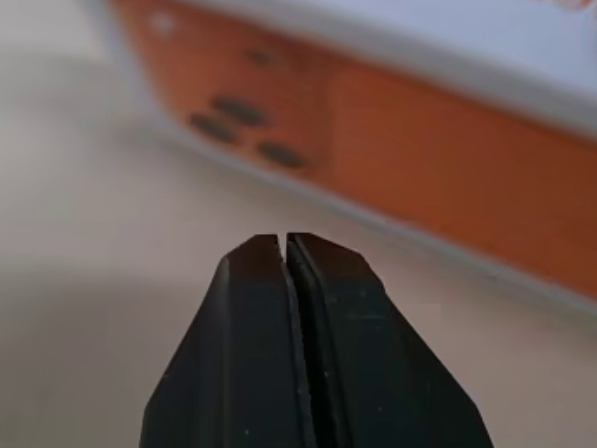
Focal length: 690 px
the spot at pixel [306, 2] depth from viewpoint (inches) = 4
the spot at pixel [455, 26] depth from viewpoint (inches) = 4
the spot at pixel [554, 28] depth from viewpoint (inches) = 4
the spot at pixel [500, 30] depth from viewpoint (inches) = 4
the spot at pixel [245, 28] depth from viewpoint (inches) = 5
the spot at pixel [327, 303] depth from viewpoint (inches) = 3
